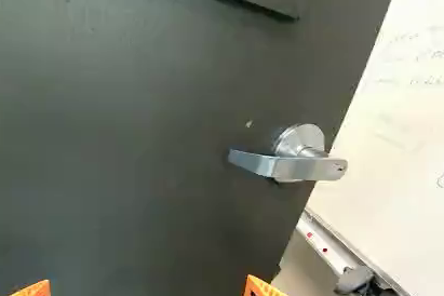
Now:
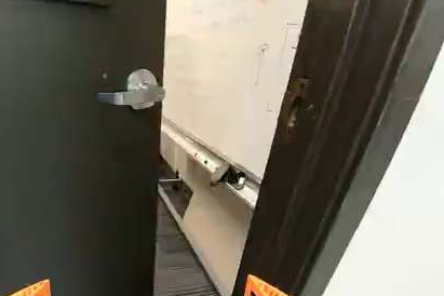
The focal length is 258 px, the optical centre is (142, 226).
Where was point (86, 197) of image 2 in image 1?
[164, 288]
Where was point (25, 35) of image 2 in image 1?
[150, 41]
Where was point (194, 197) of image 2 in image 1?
[284, 277]
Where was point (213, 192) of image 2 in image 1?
[315, 284]
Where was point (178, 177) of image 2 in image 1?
hidden
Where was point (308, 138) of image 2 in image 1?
out of view
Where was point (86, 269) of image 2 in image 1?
out of view
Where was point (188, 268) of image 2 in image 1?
out of view
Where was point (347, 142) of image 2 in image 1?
out of view
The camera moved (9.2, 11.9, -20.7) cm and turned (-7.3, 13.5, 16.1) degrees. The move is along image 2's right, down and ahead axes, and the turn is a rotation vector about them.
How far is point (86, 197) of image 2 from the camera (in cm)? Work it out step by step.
Same point in image 1: (164, 288)
Lens distortion: small
Corrected for the turn = (164, 288) rotated by (7.3, -13.5, -16.1) degrees = (115, 255)
Shift in y = 255 - 197 = 58 px
Pixels from centre = 255 - 226 = 29 px
Depth = (focal length * move down - pixels from centre * move ahead) / shift = (258 * 11.9 - 29 * (-20.7)) / 58 = (3070.2 - (-600.3)) / 58 = 3670.5 / 58 = 63.3 cm
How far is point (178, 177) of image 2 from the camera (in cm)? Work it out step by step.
Same point in image 1: hidden, so can't triangulate
Depth by eye ≈ 248.6 cm
